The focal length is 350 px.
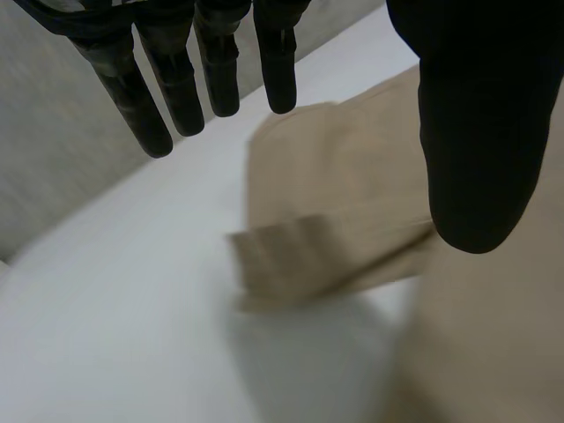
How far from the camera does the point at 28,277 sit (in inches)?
20.28

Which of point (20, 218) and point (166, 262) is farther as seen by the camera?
point (20, 218)

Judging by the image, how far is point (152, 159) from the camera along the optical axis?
0.66 m

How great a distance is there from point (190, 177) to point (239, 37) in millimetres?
311

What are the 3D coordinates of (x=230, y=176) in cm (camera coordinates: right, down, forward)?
(-6.9, -5.0, 46.0)

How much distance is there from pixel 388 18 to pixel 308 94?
26.3 centimetres

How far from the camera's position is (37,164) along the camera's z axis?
583 mm

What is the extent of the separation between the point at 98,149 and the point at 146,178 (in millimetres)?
109

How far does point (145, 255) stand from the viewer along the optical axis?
402 millimetres

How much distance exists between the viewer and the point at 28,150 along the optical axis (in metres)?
0.57

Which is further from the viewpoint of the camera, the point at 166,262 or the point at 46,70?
the point at 46,70

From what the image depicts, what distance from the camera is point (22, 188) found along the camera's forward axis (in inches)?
23.08

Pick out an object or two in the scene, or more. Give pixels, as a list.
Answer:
- shorts (344, 203)

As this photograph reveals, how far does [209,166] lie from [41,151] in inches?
12.04

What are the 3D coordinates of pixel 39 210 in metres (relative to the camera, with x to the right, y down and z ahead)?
(-0.434, -0.008, 0.611)

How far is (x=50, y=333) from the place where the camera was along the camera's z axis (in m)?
0.37

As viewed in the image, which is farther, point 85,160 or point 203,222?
point 85,160

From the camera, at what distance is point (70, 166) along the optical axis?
60.6cm
